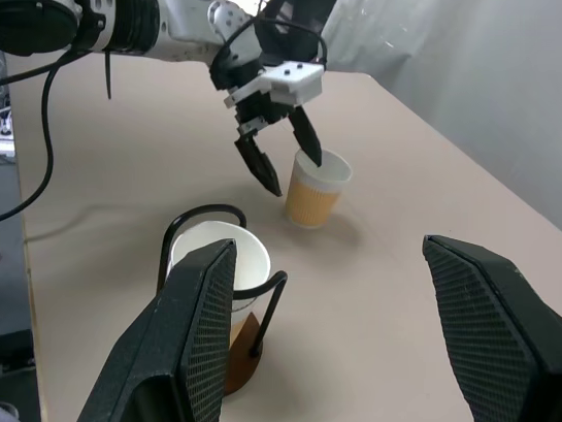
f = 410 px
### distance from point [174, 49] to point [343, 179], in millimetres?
approx 228 mm

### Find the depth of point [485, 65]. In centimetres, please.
About 92.8 cm from the camera.

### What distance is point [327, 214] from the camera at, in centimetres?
It's 49.9 cm away.

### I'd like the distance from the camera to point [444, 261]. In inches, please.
Approximately 3.7 in.

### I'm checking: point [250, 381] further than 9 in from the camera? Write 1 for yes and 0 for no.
1

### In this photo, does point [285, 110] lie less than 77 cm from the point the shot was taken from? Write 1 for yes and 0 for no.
1

